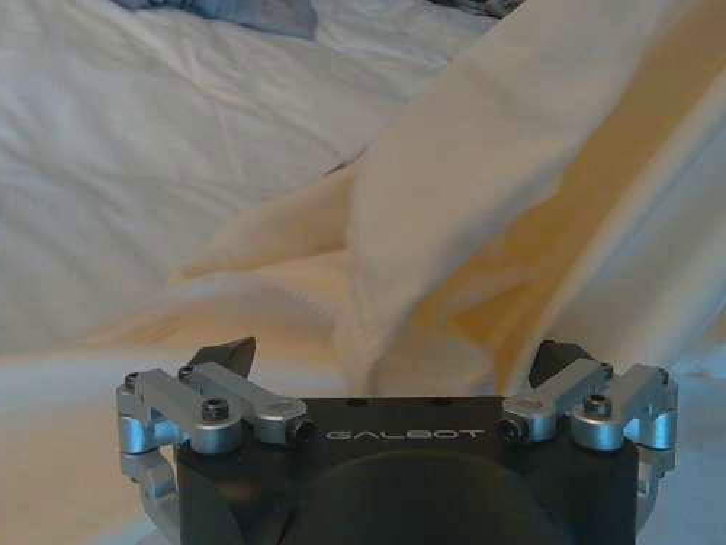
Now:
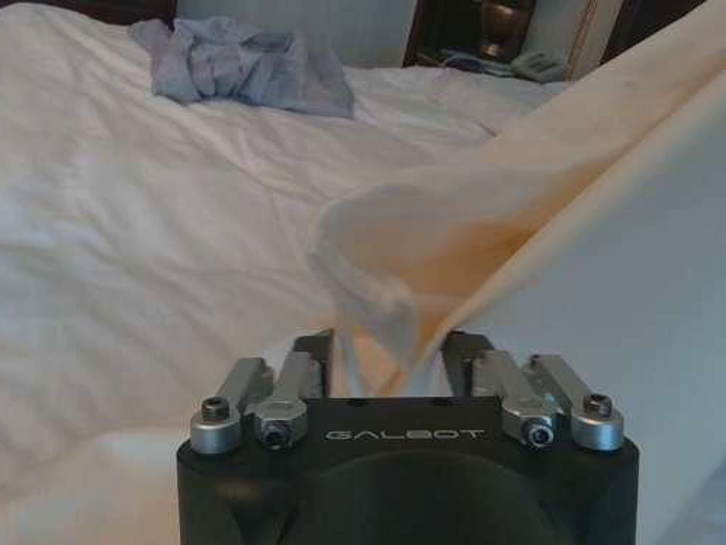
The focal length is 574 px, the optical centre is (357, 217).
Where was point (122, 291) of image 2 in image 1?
[34, 192]
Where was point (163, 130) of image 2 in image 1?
[101, 32]
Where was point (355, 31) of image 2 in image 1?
out of view
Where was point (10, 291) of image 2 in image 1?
out of view
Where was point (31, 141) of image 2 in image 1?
out of view
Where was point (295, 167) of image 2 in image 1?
[244, 82]
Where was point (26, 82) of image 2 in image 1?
out of view
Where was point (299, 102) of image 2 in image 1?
[257, 18]
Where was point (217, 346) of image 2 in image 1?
[135, 254]
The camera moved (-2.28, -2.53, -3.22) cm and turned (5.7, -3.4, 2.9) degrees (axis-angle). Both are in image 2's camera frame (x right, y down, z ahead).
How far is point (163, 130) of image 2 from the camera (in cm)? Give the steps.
In image 1: (101, 32)
Lens distortion: small
Without the rotation = (101, 32) rotated by (-5.7, 3.4, -2.9) degrees = (139, 108)
Parallax in x = 139 - 163 = -24 px
Pixels from centre = 139 - 357 = -218 px
Depth = (focal length × move right - pixels from centre × move ahead) / parallax = (574 × (-2.28) - (-218) × (-3.22)) / (-24) = (-1308.72 - 701.96) / (-24) = -2010.68 / (-24) = 83.8 cm
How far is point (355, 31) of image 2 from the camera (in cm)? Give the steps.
In image 1: out of view, so can't triangulate
Depth by eye ≈ 373.5 cm
